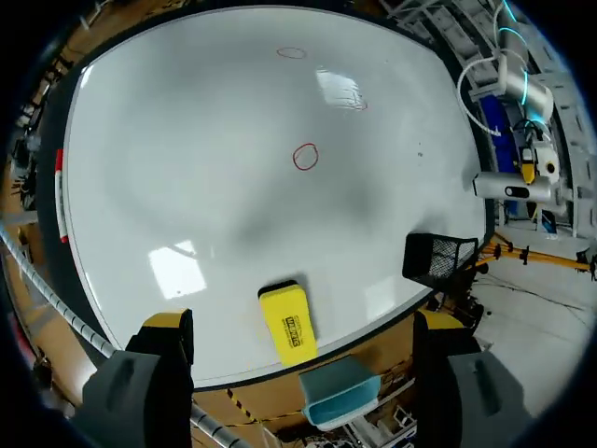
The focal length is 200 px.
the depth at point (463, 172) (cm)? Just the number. 32.9
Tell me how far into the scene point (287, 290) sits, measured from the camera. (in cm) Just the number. 19.7
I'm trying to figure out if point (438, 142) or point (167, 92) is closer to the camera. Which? point (167, 92)
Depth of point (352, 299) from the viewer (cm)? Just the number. 25.3
